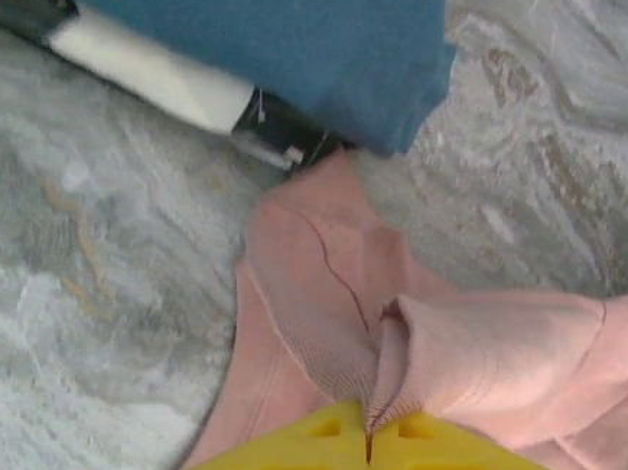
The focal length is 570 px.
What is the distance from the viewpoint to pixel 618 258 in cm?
42.1

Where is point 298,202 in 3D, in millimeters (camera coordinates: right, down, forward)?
(-8, -18, 309)

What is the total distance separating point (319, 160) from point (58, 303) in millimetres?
142

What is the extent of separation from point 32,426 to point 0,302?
2.16 inches

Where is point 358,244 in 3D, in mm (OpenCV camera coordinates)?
(25, 5, 315)

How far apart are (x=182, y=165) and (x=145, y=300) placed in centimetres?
7.2

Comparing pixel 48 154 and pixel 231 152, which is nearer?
pixel 48 154

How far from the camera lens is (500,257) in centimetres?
37.3

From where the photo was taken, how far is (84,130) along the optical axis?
0.284 m

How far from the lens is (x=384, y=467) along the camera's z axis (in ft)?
0.227

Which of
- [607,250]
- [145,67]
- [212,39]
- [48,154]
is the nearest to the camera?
[212,39]

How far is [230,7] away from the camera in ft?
0.717

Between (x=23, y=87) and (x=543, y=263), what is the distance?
1.087ft

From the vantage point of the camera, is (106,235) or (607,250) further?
(607,250)

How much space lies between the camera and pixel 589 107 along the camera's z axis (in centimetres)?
44.2

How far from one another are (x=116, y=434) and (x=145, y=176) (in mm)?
123

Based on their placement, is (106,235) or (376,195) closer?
(106,235)

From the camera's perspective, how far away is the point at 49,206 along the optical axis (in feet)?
0.889

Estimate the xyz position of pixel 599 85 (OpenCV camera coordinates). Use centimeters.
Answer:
(24.0, -12.5, 45.3)

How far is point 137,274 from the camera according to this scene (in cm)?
28.0

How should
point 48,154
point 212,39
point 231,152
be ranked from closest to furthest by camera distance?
1. point 212,39
2. point 48,154
3. point 231,152

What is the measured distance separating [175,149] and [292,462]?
0.815ft

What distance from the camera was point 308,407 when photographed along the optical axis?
29.5cm
